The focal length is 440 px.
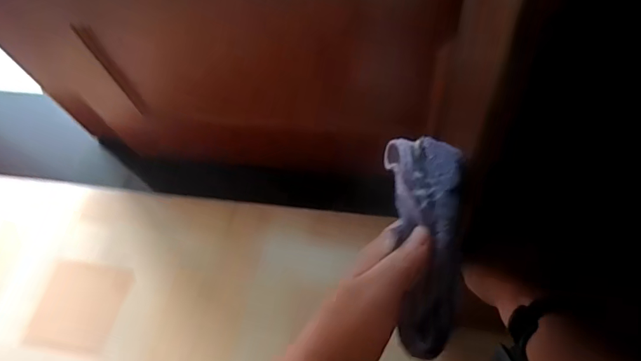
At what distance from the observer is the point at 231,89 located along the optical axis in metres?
1.095

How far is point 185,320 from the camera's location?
1032mm

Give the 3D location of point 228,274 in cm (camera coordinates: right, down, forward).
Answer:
(-21.3, 22.3, 107.0)

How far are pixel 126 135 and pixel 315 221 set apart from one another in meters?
0.500

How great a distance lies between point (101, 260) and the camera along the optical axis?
1.098 meters

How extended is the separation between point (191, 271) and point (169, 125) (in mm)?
346

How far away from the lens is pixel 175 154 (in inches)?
43.92

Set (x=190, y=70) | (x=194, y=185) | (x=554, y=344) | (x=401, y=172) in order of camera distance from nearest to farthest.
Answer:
(x=401, y=172)
(x=554, y=344)
(x=190, y=70)
(x=194, y=185)

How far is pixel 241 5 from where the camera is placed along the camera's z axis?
0.994m

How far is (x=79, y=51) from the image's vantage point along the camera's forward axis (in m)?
0.886

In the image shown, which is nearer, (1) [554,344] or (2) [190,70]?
(1) [554,344]

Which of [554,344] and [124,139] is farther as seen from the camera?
[124,139]

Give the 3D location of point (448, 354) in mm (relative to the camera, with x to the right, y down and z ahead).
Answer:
(261, 352, 870)

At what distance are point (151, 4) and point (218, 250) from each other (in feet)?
1.800

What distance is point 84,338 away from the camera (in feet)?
3.523

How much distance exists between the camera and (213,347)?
1.040m

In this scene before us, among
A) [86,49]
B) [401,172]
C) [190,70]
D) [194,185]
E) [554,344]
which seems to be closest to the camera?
[401,172]

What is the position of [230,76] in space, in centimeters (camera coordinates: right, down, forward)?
(-21.3, -25.1, 108.0)

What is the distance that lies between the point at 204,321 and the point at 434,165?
0.866 m

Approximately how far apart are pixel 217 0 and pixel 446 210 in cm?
83.6

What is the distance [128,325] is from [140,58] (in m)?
0.594

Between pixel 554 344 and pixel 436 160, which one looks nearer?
pixel 436 160

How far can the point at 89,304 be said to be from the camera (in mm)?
1089
